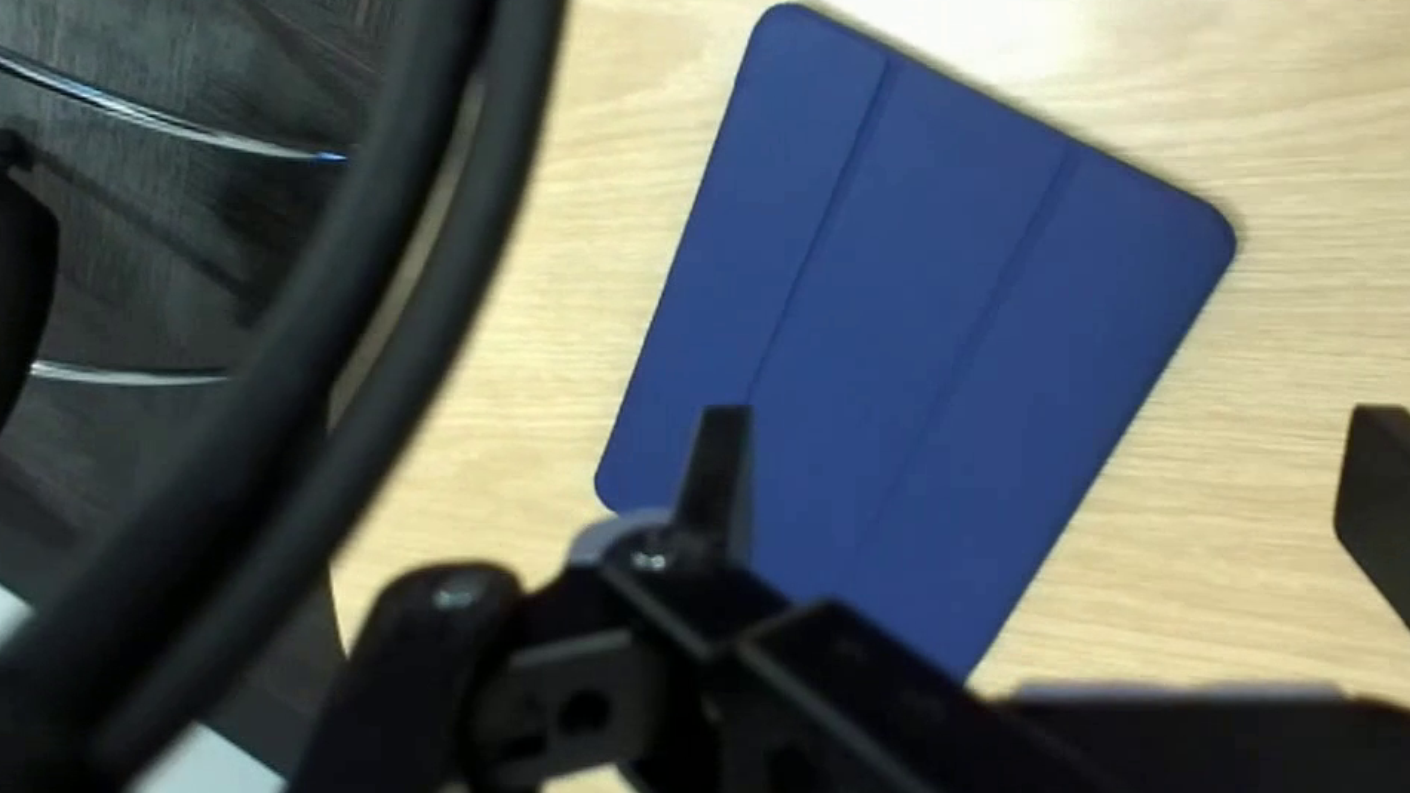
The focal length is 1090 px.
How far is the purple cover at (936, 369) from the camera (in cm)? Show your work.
Real size ≈ 19.8 cm
Edge pixels: (679, 244), (1110, 454)
Size in pixels = sqrt((1110 - 679)^2 + (454 - 244)^2) = 479 px
Depth = focal length * real size / size in pixels = 1090 * 19.8 / 479 = 45.1 cm
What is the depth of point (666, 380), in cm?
48.8
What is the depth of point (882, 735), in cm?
8.2
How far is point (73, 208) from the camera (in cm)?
167.7
